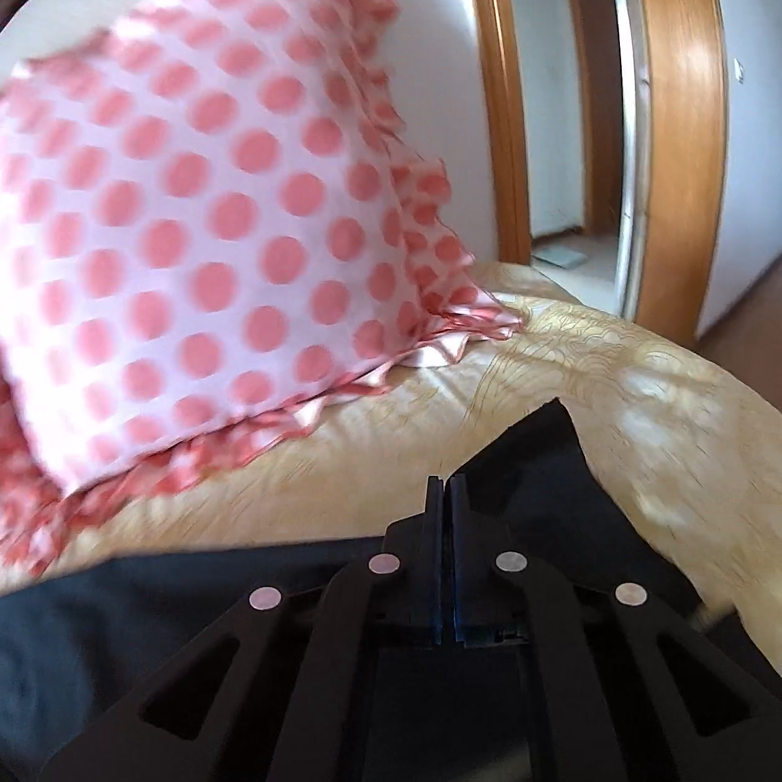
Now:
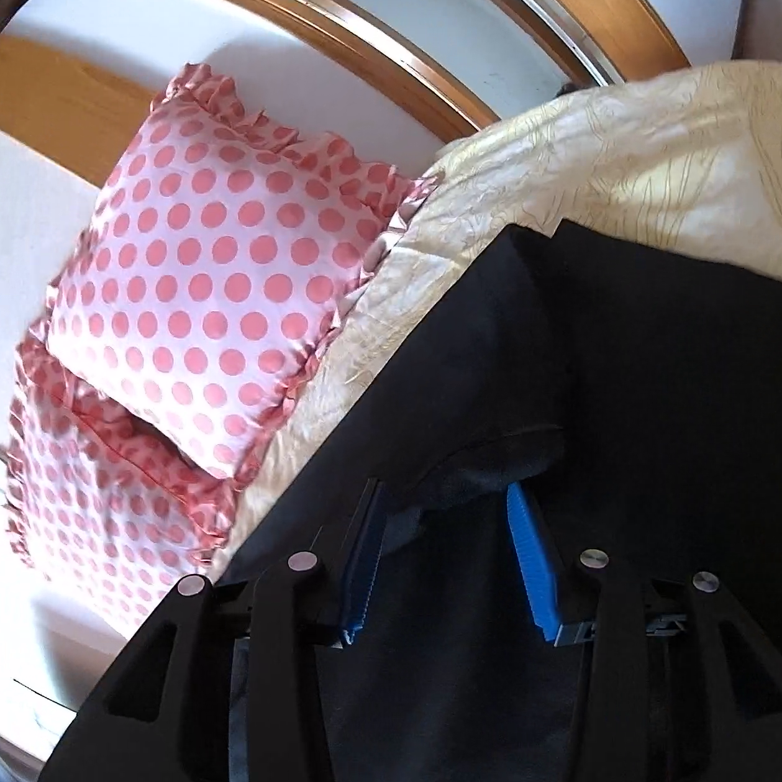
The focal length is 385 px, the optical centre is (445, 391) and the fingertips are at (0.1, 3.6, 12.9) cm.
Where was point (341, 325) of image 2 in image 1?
[310, 426]
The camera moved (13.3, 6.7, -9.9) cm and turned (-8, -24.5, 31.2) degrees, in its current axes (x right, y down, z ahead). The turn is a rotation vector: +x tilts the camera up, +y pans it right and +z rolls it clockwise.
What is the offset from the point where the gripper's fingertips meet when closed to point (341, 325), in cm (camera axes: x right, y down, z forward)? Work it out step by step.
In image 1: (310, 426)
Lens distortion: small
With the camera's turn undone = (310, 426) rotated by (8, 24.5, -31.2) degrees = (494, 392)
Parallax in x = 494 − 341 = 153 px
Pixels from centre = 494 − 445 = 49 px
Depth = (focal length × move right − pixels from centre × move ahead) ÷ parallax = (385 × 13.3 − 49 × (-9.9)) ÷ 153 = (5120.5 − (-485.1)) ÷ 153 = 5605.6 ÷ 153 = 36.6 cm
Right of the camera ≈ -10.3 cm
Down from the camera ≈ -6.5 cm
Offset = (right, down, depth) − fingertips = (-10.3, -6.5, 36.6) − (0.1, 3.6, 12.9) = (-10.4, -10.1, 23.7) cm
Would closing now pinch that exact spot? no
